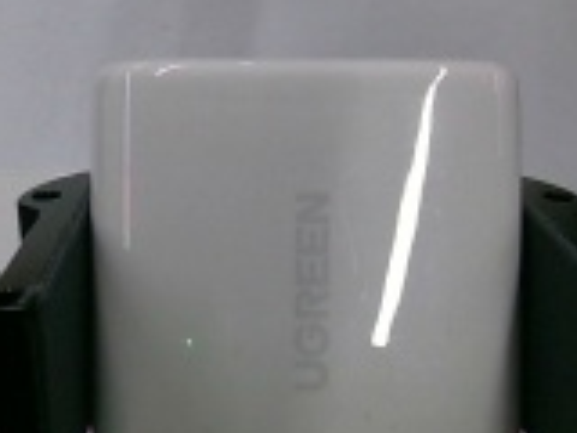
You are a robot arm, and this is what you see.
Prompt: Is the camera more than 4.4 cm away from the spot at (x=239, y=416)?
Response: Yes.

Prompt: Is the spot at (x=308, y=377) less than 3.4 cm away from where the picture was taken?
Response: No.

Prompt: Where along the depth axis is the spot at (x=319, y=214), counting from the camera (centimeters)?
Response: Approximately 7.6 cm.

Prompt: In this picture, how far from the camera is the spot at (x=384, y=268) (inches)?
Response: Approximately 3.0 in.

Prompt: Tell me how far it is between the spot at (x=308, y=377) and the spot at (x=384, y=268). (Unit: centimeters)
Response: Approximately 1.3 cm.

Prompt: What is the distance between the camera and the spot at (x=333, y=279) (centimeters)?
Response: Approximately 7.7 cm.

